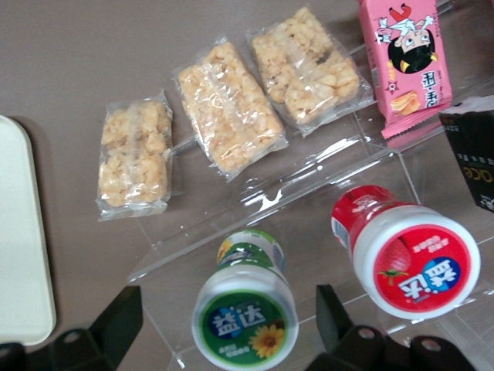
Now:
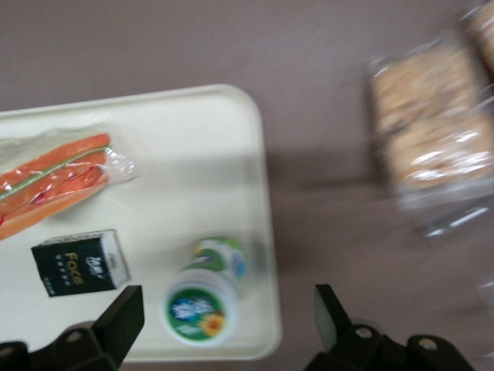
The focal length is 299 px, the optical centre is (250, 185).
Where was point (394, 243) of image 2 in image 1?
[143, 252]
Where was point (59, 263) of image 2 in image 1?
out of view
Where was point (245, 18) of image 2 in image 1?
[20, 64]
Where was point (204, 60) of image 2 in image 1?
out of view
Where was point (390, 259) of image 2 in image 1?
[141, 264]
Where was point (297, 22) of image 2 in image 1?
[59, 71]
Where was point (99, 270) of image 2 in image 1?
out of view
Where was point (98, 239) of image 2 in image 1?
out of view
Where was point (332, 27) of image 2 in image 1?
[84, 77]
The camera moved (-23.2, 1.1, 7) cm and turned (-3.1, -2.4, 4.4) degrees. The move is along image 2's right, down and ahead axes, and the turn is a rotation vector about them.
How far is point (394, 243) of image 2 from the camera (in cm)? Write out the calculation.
Same point in image 1: (143, 252)
Lens distortion: small
Corrected for the turn = (143, 252) rotated by (3.1, 2.4, -4.4) degrees = (163, 242)
Shift in x = 163 - 394 = -231 px
Pixels from centre = 163 - 250 = -87 px
Depth = (focal length * move right - pixels from centre * move ahead) / shift = (299 * (-23.2) - (-87) * 7) / (-231) = (-6936.8 - (-609)) / (-231) = -6327.8 / (-231) = 27.4 cm
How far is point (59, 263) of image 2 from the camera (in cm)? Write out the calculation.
Same point in image 1: out of view, so can't triangulate
Depth ~ 27.3 cm
